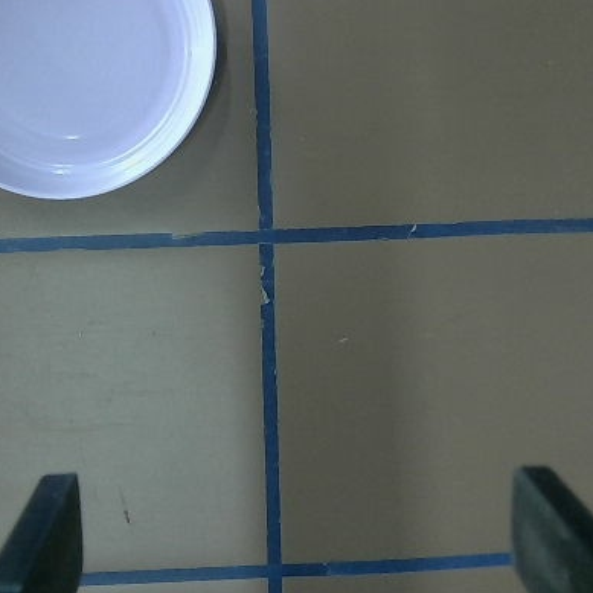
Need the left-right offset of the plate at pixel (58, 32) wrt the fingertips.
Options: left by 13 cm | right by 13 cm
left by 13 cm
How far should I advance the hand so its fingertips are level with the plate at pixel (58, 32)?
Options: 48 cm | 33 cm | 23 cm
33 cm
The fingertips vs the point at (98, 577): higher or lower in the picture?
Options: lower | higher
higher
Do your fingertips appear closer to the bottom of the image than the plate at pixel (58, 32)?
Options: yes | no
yes
